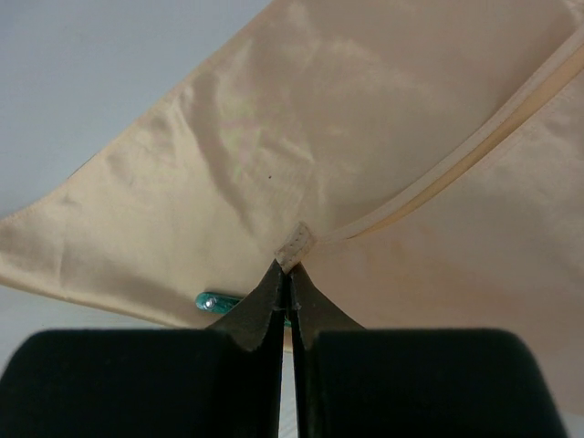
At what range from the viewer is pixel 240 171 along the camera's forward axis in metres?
0.26

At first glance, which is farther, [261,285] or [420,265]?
[420,265]

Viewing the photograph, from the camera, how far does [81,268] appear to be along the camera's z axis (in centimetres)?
27.6

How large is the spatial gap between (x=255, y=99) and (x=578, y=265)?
0.749 ft

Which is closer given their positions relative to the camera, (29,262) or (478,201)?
(478,201)

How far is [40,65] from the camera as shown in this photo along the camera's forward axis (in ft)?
1.04

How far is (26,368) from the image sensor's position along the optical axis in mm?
33

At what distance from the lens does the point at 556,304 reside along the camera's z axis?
19.7 cm

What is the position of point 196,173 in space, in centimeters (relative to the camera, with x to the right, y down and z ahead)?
(-7.0, -3.4, 26.5)

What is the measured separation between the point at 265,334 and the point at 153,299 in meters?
0.21

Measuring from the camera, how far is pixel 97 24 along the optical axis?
309 mm

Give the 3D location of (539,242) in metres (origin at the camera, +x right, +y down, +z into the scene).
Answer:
(0.144, 0.013, 0.204)

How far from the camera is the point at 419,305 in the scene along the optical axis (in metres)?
0.21

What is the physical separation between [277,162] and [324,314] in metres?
0.17

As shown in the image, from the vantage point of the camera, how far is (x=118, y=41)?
0.30m

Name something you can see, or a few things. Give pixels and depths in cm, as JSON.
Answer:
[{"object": "napkin", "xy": [365, 137], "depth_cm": 24.0}, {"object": "utensil", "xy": [214, 298], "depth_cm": 24.5}]

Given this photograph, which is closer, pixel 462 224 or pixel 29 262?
pixel 462 224

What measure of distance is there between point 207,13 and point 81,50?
0.12m
